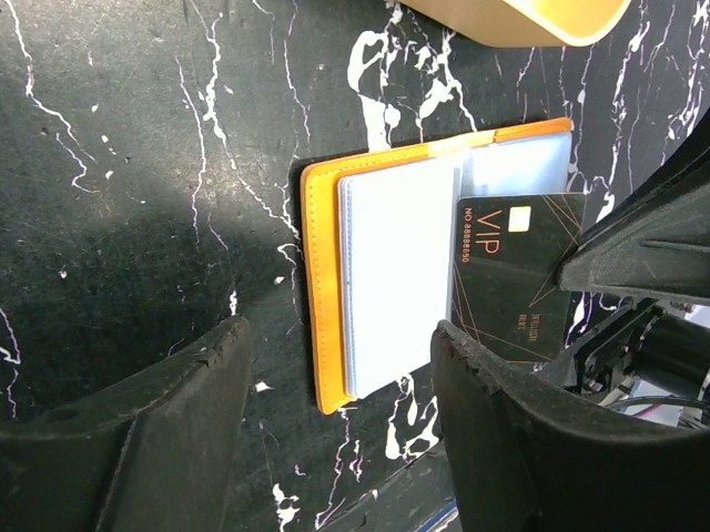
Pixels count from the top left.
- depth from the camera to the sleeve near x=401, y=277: 7.6 inches
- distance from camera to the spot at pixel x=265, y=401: 7.3 inches
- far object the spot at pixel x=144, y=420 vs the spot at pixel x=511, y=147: The spot at pixel x=511, y=147
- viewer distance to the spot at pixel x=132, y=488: 2.6 inches
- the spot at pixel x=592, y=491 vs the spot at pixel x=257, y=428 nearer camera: The spot at pixel x=592, y=491
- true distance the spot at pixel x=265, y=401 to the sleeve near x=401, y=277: 2.8 inches
